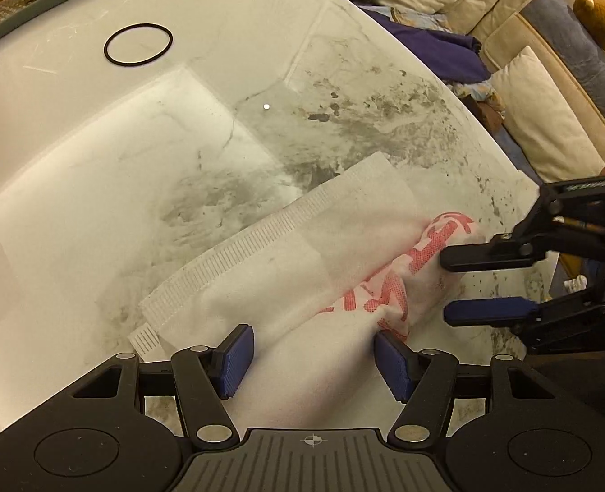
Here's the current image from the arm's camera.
- Depth estimate for the stitched hem at (241, 246), please. Roughly is fine. Don't use digits.
- Six inches
- Find the real distance, not the image one, between the marble table at (88, 160) and the sofa at (555, 75). Roughly is fine. Don't use digits.
- Forty-eight inches
- Measure the straight-line distance from point (158, 270) to the stitched hem at (241, 246). Roughly is fine. Don't use digits.
- Two inches
- From the camera's point of view, is the marble table at (88, 160) more than 10 inches away? Return a boolean.
- False
- how far apart point (260, 74) and point (254, 160)
Roughly is fine. Don't use digits.
- Three inches
- Which one is closer to the lens, point (261, 146) or the sofa at (555, 75), in this image?
- Point (261, 146)
